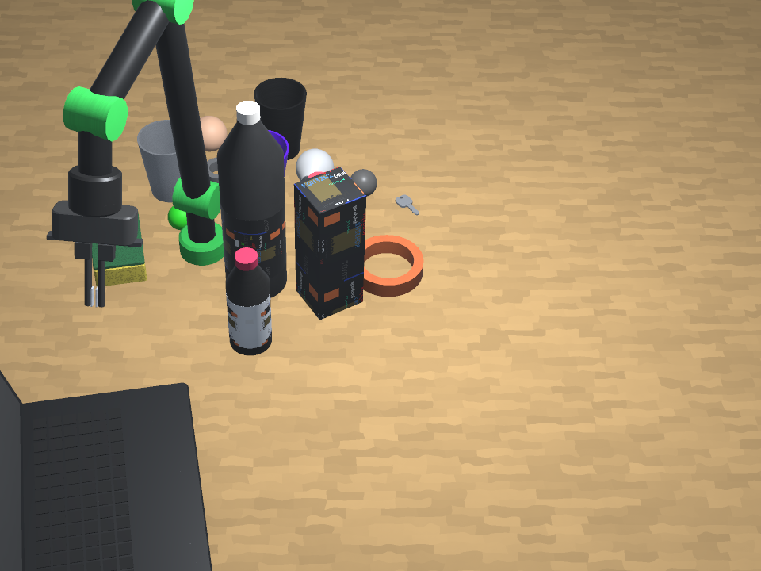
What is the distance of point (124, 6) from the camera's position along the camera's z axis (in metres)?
2.363

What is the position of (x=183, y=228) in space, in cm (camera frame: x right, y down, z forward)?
(-28.8, -8.4, 191.3)

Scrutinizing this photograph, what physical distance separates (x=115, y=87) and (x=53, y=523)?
52.6 centimetres

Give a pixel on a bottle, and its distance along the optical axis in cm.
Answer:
(254,195), 171.9 cm

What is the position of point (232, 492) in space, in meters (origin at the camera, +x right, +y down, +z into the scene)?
(-0.184, 0.257, 1.631)

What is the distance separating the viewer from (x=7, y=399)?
1.647 m

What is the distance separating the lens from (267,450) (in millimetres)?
1677

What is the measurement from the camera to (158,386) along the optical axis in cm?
173.0

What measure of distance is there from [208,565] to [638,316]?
71.5cm

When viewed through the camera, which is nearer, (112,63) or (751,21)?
(112,63)

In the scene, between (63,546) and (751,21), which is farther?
(751,21)

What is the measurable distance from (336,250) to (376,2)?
796 millimetres

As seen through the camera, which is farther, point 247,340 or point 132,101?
point 132,101

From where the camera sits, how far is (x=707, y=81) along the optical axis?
2.264 m

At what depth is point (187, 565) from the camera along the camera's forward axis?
1541mm

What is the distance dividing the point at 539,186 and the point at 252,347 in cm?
56.0

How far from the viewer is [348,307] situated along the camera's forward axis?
1856 millimetres

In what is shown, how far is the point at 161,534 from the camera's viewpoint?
1570 mm
